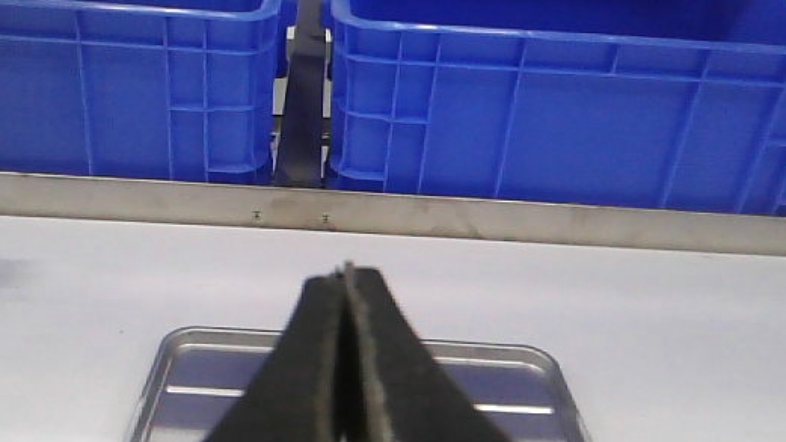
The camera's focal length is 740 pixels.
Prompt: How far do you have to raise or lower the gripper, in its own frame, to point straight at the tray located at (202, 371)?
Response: down by 0.208 meters

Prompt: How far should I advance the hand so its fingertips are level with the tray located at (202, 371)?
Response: 0.249 meters

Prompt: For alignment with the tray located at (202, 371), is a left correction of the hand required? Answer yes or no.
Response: yes

